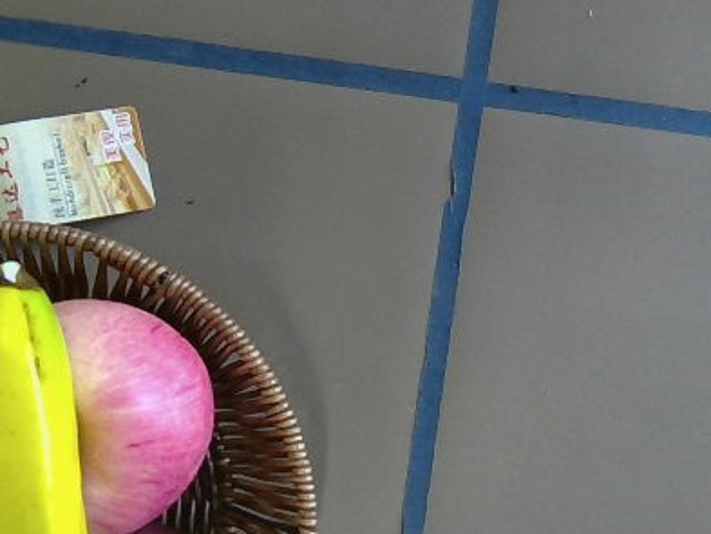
(1) Which one is closer to the lens, the pink apple or pixel <185, 19>, in this image? Tell me briefly.
Solution: The pink apple is the nearer one.
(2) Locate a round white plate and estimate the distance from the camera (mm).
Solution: I can't find the round white plate in this picture.
